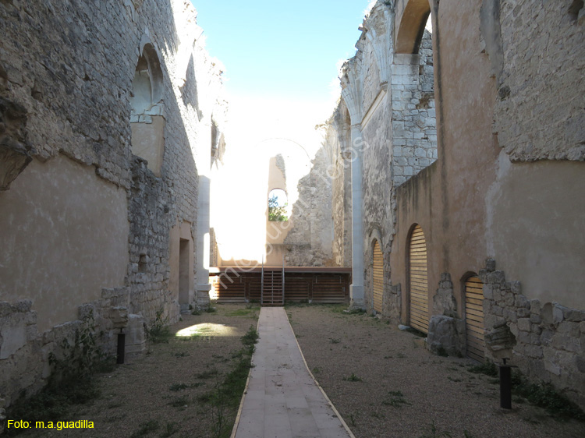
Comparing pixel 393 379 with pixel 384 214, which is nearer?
pixel 393 379

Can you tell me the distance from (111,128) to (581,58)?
626 centimetres

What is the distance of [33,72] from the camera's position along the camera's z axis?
4039mm

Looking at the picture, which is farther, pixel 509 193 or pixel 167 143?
pixel 167 143

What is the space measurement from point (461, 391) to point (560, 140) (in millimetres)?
3106

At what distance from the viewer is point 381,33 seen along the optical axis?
1141 cm

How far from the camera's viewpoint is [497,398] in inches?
173

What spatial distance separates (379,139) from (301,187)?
1226 cm

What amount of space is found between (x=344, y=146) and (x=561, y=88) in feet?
40.5

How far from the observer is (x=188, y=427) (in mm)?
3529

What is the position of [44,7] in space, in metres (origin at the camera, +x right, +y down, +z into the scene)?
(-2.76, -2.35, 4.28)

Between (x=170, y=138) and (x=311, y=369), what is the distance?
709 centimetres

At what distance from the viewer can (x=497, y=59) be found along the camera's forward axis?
5539 mm

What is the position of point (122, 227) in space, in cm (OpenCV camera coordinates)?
(-301, 14, 680)

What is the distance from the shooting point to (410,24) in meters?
10.3

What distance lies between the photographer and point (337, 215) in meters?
19.9

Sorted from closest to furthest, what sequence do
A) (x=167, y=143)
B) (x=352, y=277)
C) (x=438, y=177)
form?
(x=438, y=177)
(x=167, y=143)
(x=352, y=277)

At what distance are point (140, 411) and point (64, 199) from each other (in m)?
2.68

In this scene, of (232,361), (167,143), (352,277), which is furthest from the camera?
(352,277)

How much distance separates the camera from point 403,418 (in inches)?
150

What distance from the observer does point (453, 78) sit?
23.0ft

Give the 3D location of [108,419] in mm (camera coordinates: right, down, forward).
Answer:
(-1777, 1934, 3711)

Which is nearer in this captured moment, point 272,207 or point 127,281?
point 127,281
